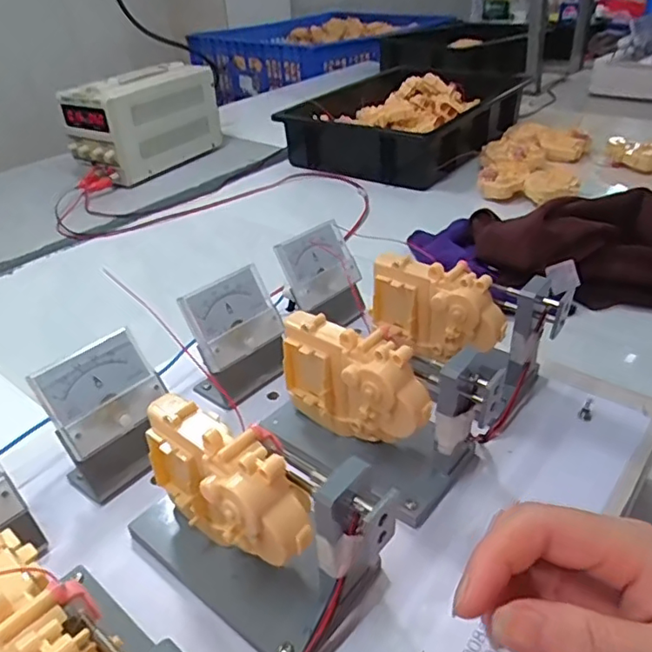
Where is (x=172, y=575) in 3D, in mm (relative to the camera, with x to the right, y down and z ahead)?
(-79, 129, 294)

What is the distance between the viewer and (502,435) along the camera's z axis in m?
0.364

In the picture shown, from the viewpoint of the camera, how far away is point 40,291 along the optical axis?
2.240ft

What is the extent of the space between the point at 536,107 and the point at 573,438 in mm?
1244

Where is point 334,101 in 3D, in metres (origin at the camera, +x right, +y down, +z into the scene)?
(0.016, -0.447, 1.129)

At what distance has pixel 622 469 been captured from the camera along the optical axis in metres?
0.339

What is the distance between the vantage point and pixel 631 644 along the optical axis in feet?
0.622

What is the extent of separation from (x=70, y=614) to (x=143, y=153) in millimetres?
910

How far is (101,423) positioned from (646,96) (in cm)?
155.0

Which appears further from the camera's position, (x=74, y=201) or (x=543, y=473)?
(x=74, y=201)

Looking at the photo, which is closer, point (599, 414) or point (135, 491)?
point (135, 491)

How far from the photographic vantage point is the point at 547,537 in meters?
0.208

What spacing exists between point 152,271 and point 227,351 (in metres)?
0.380

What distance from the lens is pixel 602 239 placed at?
2.008 ft

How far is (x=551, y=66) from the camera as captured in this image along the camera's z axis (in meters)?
1.820

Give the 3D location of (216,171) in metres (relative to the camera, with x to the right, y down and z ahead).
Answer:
(-0.222, -0.311, 1.146)

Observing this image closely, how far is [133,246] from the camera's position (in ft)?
2.559

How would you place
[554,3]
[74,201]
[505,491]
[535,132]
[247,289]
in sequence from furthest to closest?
[554,3], [535,132], [74,201], [247,289], [505,491]

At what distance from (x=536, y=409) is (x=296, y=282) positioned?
19.6 cm

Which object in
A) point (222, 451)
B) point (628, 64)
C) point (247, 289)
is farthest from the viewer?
point (628, 64)

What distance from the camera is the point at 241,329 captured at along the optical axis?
0.403 meters

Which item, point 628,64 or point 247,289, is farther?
point 628,64

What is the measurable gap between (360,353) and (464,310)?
3.59 inches
